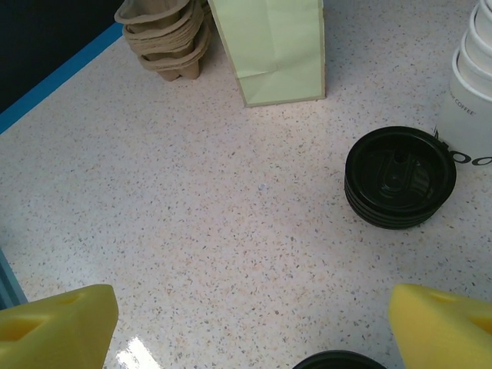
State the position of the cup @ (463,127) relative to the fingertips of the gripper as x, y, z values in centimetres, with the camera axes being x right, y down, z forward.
(18.6, -8.7, 16.4)

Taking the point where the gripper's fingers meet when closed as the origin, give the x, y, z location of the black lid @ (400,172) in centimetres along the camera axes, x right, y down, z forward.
(14.1, -4.9, 18.5)

